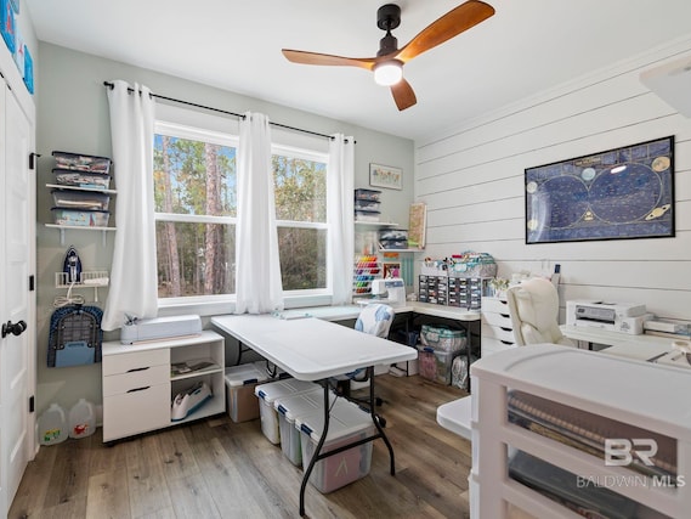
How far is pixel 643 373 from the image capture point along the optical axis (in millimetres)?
758

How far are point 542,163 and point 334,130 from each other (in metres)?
2.06

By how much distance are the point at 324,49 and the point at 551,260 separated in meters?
2.58

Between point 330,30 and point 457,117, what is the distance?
192cm

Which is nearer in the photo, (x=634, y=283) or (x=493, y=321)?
(x=634, y=283)

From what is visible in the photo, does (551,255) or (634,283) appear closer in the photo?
(634,283)

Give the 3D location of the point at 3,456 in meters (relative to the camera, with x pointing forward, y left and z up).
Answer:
(1.52, 1.55, -0.89)

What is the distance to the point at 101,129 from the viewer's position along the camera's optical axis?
101 inches

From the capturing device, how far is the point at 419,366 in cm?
371

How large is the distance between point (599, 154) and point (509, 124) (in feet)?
2.91

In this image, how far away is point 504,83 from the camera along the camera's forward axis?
2.99m

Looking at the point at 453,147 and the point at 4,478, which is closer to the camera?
the point at 4,478

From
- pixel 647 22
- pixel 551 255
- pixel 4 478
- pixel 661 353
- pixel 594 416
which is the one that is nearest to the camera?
pixel 594 416

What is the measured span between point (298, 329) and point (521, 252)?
2267mm

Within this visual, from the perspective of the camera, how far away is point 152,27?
224cm

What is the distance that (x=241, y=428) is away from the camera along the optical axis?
2546 mm

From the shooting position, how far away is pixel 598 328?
249 centimetres

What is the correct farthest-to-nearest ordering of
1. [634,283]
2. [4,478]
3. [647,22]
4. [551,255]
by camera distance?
[551,255] > [634,283] > [647,22] > [4,478]

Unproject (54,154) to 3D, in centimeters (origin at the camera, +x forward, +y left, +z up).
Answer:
(225, 195, 70)

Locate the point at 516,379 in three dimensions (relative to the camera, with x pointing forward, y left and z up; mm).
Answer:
(724, -353, -249)

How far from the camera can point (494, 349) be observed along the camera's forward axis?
3232 millimetres

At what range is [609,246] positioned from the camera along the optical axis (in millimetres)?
2762

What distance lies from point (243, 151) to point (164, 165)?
67cm
